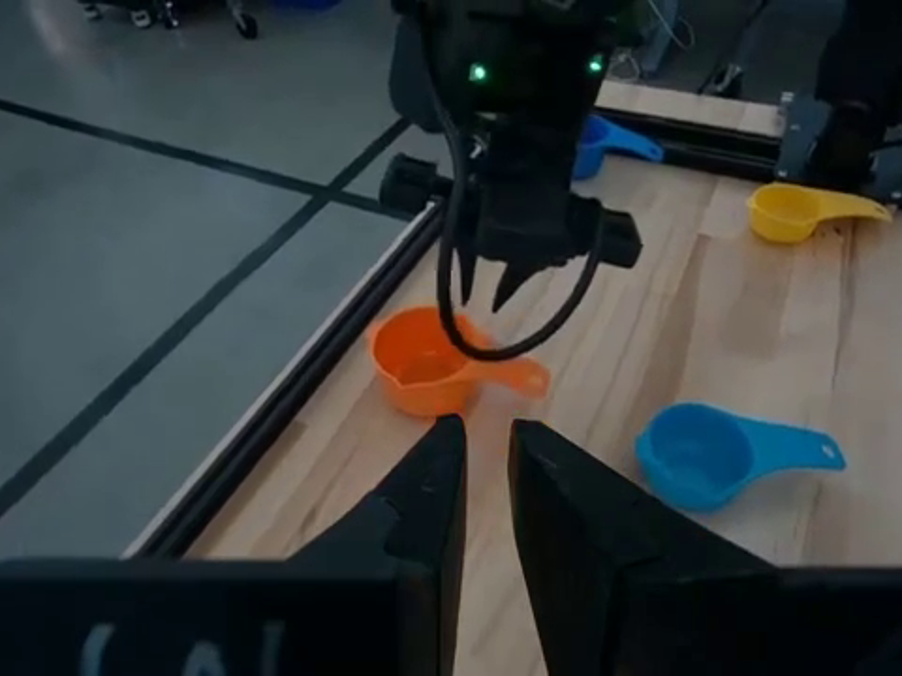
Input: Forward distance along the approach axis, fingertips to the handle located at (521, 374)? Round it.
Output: About 13 in
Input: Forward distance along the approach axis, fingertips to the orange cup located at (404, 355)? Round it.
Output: About 15 in
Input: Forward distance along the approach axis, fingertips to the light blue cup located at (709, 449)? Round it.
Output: About 11 in
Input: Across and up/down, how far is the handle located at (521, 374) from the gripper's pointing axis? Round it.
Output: Right 2 in; down 5 in
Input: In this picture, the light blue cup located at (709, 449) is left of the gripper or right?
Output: Right
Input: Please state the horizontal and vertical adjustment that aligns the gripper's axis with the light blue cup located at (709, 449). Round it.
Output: Right 7 in; down 6 in
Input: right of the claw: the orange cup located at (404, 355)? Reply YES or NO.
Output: NO
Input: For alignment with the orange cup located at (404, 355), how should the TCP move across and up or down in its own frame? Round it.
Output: Left 2 in; down 5 in
